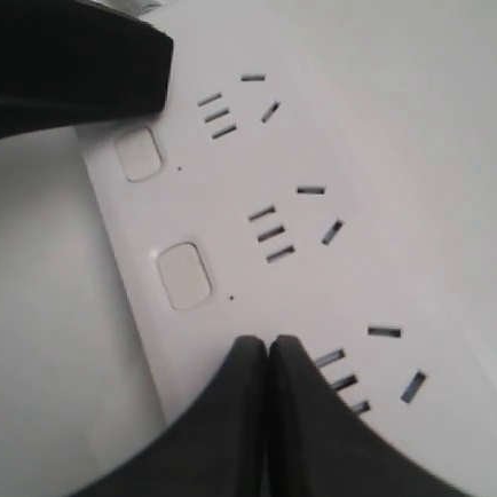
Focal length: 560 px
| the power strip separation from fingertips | 4.8 cm |
